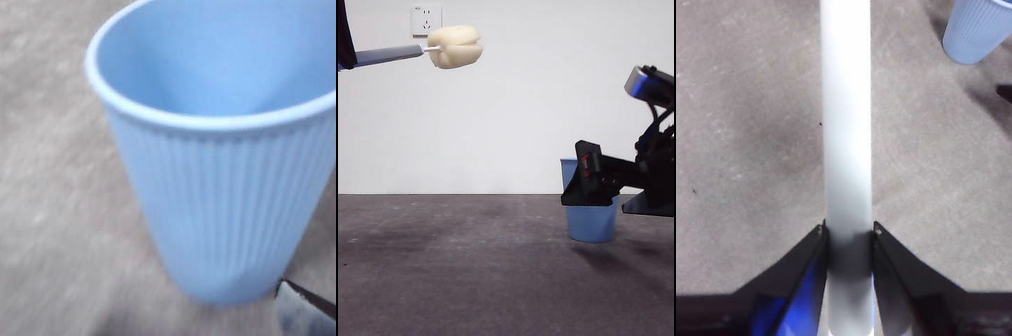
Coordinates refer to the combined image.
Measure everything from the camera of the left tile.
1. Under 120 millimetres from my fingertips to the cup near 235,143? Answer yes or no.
yes
